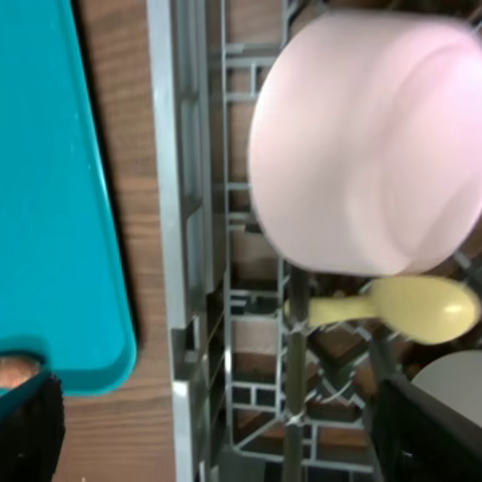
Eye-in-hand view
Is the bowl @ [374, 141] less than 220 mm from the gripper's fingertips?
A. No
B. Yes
B. Yes
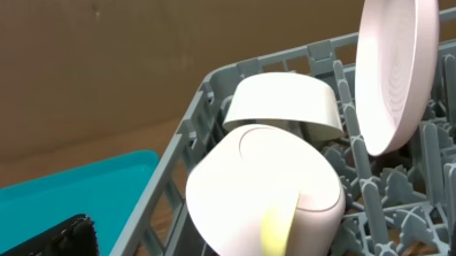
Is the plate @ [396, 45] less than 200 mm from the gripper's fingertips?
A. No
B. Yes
A. No
